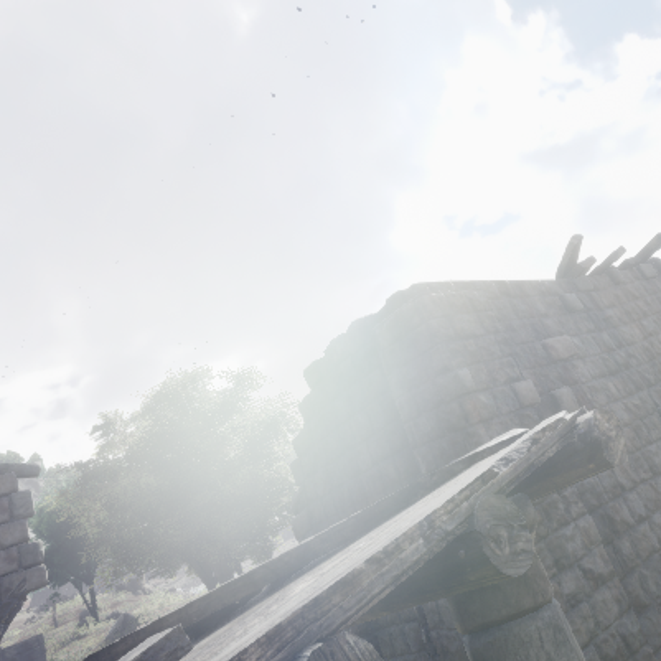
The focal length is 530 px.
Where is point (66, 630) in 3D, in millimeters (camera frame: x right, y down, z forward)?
(-18083, 20693, 40766)

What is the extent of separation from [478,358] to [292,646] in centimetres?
582

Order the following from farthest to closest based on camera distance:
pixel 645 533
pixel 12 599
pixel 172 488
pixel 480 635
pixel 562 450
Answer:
1. pixel 172 488
2. pixel 12 599
3. pixel 645 533
4. pixel 562 450
5. pixel 480 635

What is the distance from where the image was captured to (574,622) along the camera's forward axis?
588cm

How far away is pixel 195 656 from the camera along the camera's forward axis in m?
2.68

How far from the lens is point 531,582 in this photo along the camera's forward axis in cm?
246

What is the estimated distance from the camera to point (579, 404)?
817cm

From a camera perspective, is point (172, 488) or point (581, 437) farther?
point (172, 488)

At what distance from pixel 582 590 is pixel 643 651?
989 millimetres

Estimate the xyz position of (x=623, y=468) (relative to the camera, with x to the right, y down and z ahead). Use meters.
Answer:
(4.50, 2.09, 7.93)

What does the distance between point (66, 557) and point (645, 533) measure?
3696 cm

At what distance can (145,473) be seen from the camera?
17.3 m

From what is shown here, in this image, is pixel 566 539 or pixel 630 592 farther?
pixel 630 592

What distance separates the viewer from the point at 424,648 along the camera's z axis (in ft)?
28.0

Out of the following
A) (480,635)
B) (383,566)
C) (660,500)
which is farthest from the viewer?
(660,500)

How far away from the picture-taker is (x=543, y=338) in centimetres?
858

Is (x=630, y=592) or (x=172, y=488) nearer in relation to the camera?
(x=630, y=592)

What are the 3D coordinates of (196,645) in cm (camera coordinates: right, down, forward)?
(-71, 172, 317)

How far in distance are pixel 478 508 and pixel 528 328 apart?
698cm

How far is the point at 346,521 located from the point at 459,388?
3.38 m

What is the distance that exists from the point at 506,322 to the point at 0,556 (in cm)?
933

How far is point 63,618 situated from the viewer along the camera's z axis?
148ft

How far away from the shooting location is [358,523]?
11.8 feet
